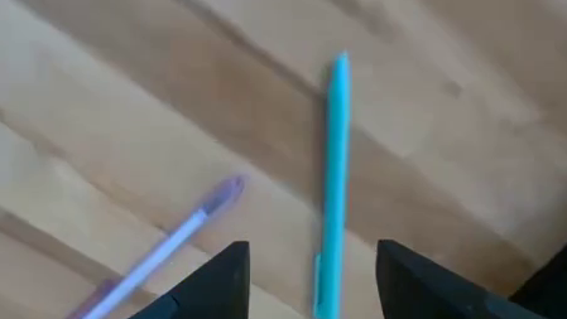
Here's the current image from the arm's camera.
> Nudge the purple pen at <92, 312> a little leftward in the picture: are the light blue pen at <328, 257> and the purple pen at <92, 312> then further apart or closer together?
further apart
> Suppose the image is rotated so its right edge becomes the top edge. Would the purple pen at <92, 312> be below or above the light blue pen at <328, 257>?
below
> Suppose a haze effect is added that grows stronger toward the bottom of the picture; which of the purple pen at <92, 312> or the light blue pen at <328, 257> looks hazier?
the purple pen
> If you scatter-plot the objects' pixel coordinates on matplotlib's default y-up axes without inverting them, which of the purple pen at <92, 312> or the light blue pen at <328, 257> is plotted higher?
the purple pen
